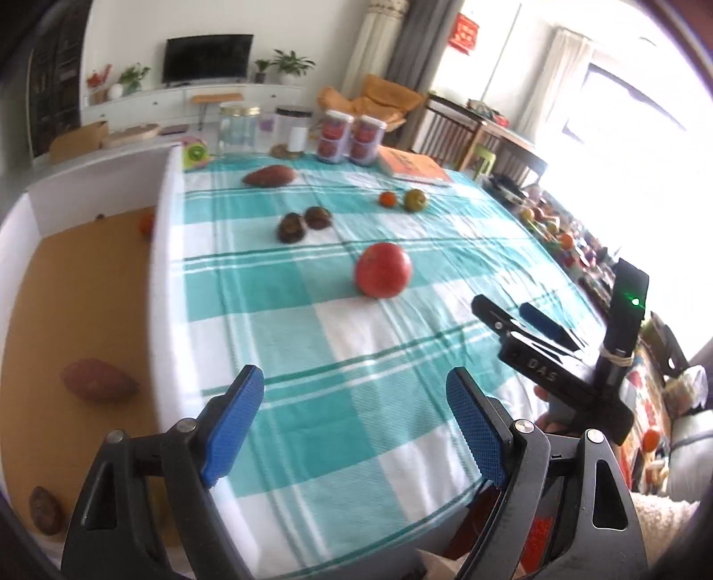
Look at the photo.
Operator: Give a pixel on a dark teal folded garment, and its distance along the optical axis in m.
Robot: Not in the image.
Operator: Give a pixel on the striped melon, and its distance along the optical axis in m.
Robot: No striped melon in view.
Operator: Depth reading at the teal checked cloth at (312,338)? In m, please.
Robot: Approximately 0.278 meters.
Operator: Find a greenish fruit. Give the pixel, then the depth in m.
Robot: (415,199), 0.499 meters
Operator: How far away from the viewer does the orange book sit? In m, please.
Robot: Approximately 0.652 meters.
